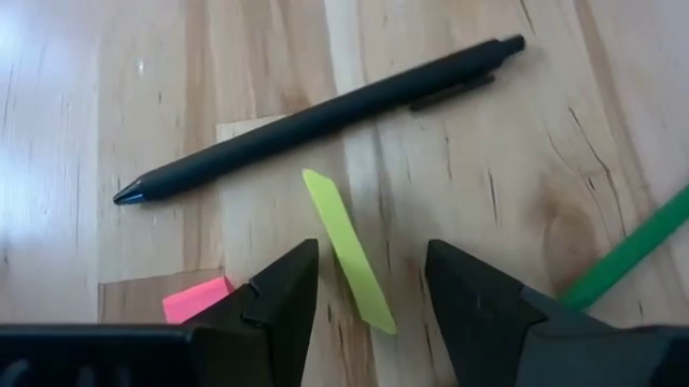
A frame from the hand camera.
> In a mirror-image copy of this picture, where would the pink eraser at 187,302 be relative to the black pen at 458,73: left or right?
Right
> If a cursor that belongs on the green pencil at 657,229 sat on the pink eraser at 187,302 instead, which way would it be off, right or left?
Left
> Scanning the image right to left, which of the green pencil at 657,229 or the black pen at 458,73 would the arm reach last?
The black pen
